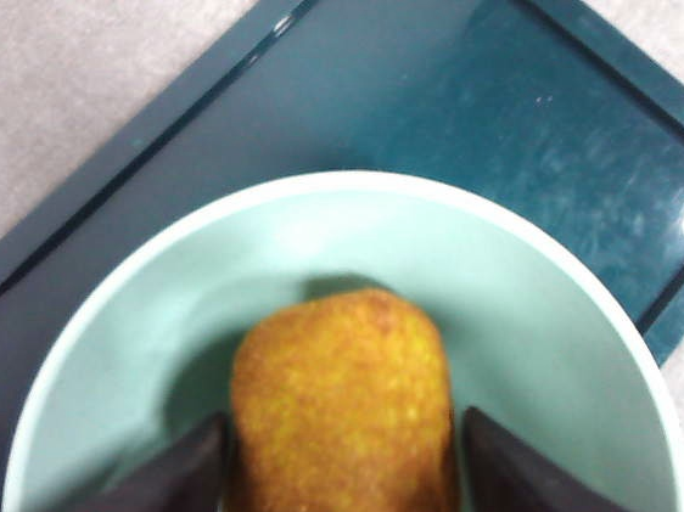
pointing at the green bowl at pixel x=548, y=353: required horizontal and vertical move Right by 4 centimetres, up by 2 centimetres.
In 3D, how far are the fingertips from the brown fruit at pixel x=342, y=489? About 2 centimetres.
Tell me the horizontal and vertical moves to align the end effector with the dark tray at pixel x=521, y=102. Right by 5 centimetres, up by 7 centimetres.
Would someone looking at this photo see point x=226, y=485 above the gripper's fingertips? No.
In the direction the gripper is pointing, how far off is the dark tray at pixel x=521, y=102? About 8 centimetres.
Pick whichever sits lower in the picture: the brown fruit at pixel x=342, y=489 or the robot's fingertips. The brown fruit at pixel x=342, y=489.
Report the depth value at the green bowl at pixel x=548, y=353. About 12 centimetres.
